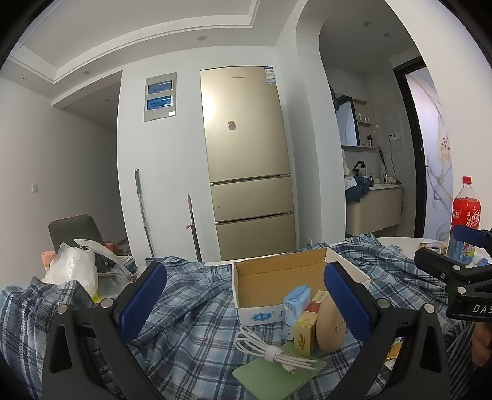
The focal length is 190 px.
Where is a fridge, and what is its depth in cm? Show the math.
Pixel: (245, 134)
Endpoints: (208, 165), (288, 156)
Span in pixels = √((288 - 208)² + (165 - 156)²) = 81 px
Actual span ≈ 51.4 cm
Distance = focal length · actual span / span in pixels = 190 · 51.4 / 81 = 120.6 cm
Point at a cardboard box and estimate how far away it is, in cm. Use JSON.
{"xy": [262, 282], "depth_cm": 39.1}
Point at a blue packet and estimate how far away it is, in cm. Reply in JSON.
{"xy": [296, 302], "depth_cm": 20.6}
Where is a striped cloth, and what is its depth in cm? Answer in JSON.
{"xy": [183, 347], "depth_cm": 19.7}
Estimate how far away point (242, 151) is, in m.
1.142
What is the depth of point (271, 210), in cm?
121.3
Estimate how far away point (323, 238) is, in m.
1.388
